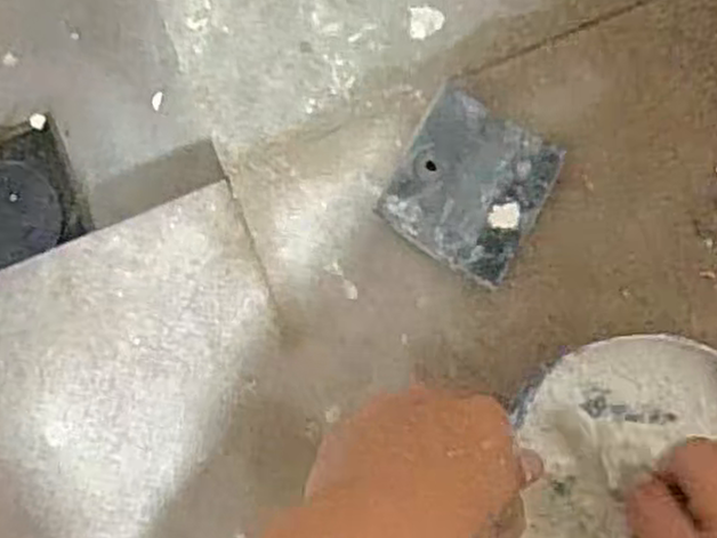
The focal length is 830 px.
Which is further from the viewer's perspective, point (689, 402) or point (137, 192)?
point (137, 192)

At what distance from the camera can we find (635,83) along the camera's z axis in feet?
1.418

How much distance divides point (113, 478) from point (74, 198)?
196 millimetres

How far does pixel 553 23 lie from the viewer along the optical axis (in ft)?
1.428

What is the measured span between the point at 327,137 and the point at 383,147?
3.0cm

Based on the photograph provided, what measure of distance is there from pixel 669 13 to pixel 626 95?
5.0 centimetres

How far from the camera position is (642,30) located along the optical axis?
1.423 ft

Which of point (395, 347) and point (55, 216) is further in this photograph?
point (55, 216)

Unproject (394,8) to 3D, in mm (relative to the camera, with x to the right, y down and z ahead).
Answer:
(19, -138, 441)

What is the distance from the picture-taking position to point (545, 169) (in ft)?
1.372

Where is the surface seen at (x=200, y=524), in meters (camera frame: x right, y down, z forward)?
(-0.080, 0.130, 0.422)

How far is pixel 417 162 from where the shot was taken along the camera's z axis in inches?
16.48

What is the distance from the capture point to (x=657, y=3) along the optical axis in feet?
1.427

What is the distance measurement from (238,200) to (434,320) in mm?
121

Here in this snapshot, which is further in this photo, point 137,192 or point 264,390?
point 137,192

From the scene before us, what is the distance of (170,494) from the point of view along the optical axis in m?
0.428

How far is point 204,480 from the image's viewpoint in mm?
427

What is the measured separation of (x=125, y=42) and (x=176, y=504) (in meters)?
0.296

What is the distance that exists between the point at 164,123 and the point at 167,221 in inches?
4.91

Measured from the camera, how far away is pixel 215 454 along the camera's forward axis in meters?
0.428

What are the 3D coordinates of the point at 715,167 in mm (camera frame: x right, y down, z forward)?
(186, -53, 428)
